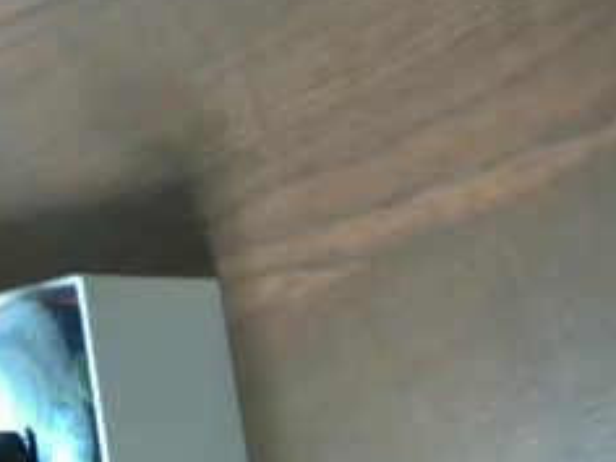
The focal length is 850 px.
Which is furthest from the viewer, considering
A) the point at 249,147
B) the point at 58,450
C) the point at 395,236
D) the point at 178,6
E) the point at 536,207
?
the point at 178,6

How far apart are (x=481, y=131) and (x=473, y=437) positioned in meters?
0.130

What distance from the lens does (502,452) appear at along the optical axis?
0.347 m

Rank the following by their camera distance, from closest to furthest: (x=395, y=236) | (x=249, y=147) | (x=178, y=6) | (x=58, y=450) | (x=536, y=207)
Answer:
(x=58, y=450) < (x=536, y=207) < (x=395, y=236) < (x=249, y=147) < (x=178, y=6)

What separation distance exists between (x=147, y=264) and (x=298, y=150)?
0.329 feet

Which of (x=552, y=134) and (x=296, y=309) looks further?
(x=296, y=309)

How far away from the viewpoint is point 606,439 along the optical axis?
0.326 m

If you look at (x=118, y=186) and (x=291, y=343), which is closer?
(x=291, y=343)

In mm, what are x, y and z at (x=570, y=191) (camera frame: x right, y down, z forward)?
(109, -16, 339)

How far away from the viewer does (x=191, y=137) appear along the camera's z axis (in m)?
0.435

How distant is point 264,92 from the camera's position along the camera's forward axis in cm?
41.5

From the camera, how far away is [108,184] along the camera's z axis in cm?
45.9

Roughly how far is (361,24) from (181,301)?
5.87 inches

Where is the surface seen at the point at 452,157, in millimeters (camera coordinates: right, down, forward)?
(64, -32, 365)

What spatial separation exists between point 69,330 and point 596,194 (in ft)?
0.708

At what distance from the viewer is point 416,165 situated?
0.373 m

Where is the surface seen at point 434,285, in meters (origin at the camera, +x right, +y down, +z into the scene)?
(0.056, 0.024, 0.366)

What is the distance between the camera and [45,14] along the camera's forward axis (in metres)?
0.489

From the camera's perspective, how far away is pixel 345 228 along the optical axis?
38.9 centimetres

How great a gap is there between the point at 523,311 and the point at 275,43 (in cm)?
17.7

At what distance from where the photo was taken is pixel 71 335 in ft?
1.145

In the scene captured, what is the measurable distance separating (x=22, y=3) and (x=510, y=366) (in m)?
0.339

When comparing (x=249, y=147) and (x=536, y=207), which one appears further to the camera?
(x=249, y=147)
